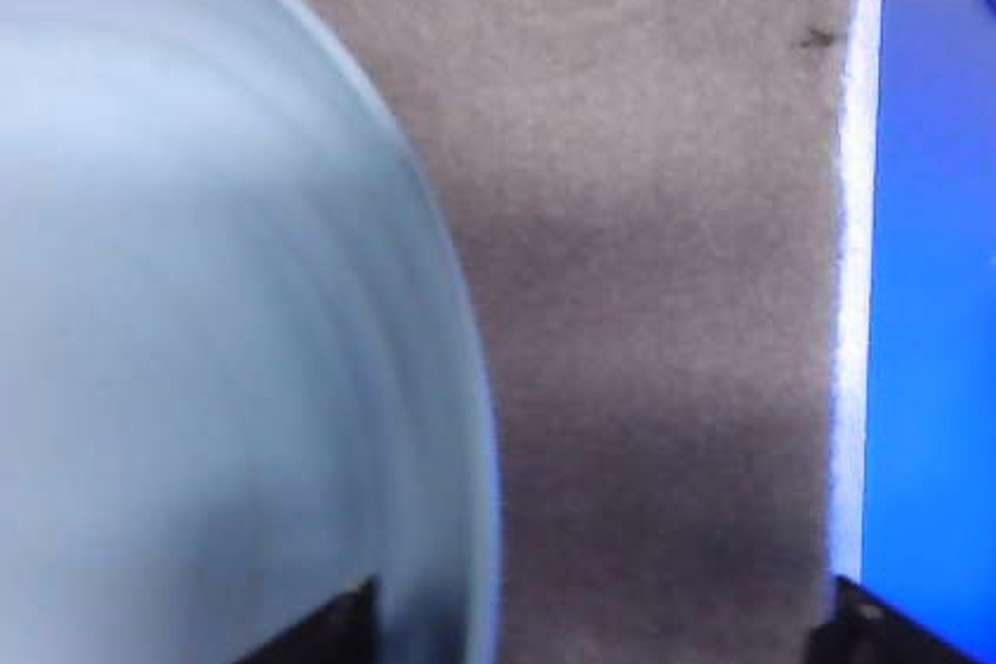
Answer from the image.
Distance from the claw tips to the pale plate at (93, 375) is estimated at 8.7 centimetres.
